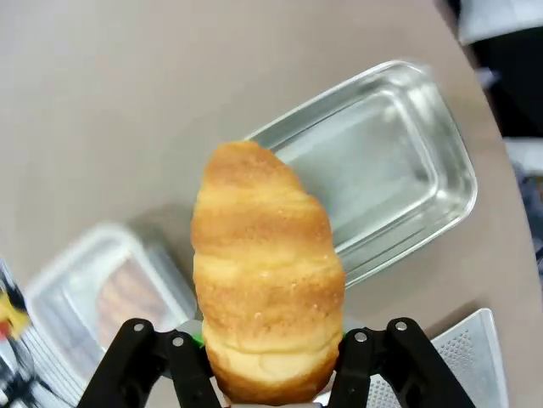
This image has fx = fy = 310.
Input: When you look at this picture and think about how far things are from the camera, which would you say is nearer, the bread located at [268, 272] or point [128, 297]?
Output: bread located at [268, 272]
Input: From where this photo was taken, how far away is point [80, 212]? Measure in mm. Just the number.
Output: 284
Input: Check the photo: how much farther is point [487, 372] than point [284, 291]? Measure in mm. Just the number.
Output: 196
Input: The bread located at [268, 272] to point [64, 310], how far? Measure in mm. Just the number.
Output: 330
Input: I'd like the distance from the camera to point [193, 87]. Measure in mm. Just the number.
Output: 251
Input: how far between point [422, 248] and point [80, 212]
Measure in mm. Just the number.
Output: 347
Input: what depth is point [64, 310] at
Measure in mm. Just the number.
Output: 287
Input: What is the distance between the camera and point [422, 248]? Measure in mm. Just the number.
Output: 261
